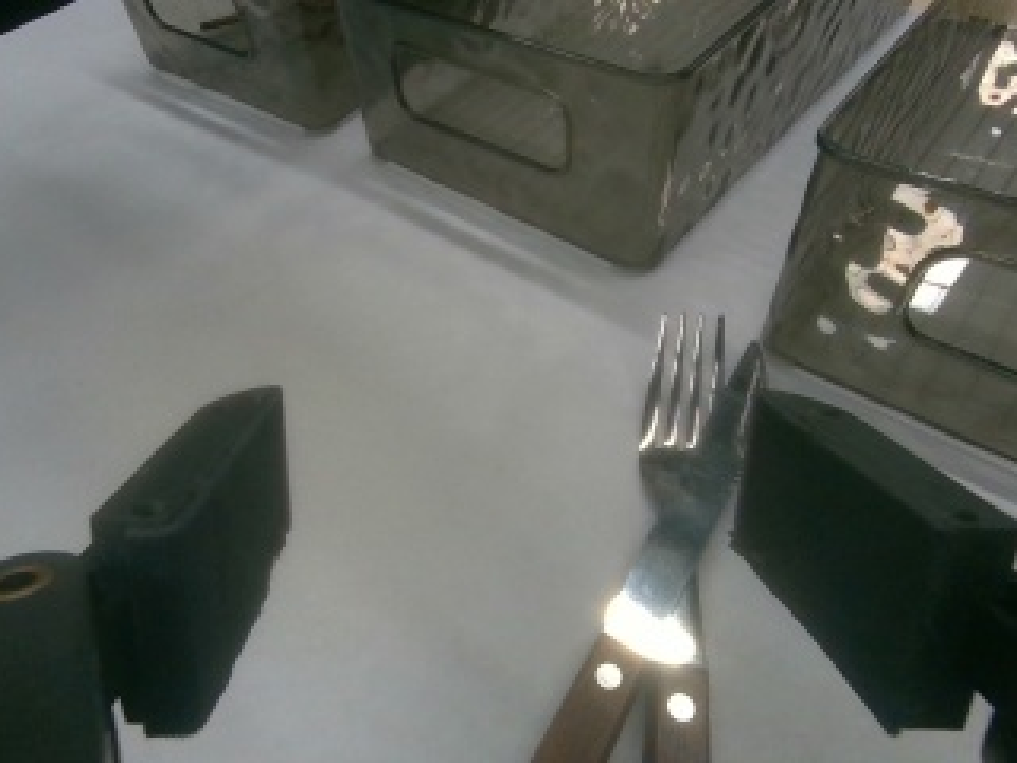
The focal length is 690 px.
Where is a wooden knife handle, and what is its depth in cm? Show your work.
Pixel: (611, 669)
Edges: (568, 697), (621, 726)
Apparent size = sqrt((621 - 568)**2 + (726 - 697)**2) = 60 px
Actual size ~ 1.3 cm
Depth = focal length * actual size / apparent size = 690 * 1.3 / 60 = 14.9 cm
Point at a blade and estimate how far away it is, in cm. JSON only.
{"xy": [649, 624], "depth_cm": 16.9}
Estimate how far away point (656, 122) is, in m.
0.206
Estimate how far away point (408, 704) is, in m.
0.171
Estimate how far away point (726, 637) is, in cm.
17.3
